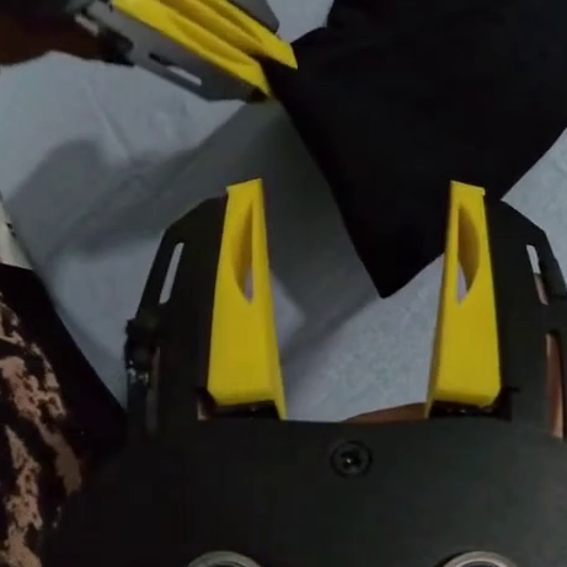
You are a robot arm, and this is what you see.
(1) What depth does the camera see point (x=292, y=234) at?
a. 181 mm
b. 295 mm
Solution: b
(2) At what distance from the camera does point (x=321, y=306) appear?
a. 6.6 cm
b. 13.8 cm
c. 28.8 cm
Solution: c
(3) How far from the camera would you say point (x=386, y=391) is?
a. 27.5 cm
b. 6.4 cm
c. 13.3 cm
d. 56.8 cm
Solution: a
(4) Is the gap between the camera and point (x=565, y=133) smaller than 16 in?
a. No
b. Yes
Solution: b
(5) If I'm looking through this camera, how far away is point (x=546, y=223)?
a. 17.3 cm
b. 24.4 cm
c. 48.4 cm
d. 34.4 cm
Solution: b
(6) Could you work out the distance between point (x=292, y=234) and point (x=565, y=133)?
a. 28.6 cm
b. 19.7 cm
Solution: a
